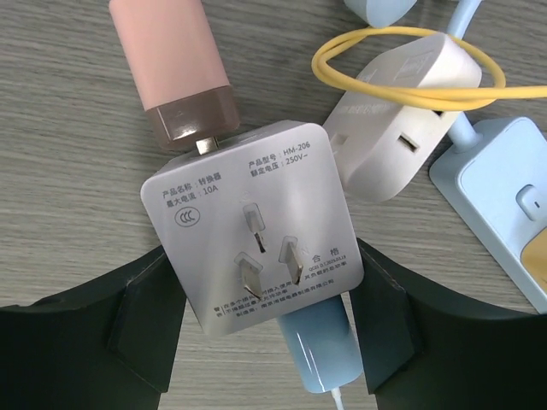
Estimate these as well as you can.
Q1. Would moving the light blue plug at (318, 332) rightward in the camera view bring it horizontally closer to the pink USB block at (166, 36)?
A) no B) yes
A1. A)

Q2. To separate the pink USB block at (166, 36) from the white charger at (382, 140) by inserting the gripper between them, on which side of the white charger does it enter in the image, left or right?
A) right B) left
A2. B)

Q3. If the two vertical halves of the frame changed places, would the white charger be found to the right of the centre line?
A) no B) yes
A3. A)

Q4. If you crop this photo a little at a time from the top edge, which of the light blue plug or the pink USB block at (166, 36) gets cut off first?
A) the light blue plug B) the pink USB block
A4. B)

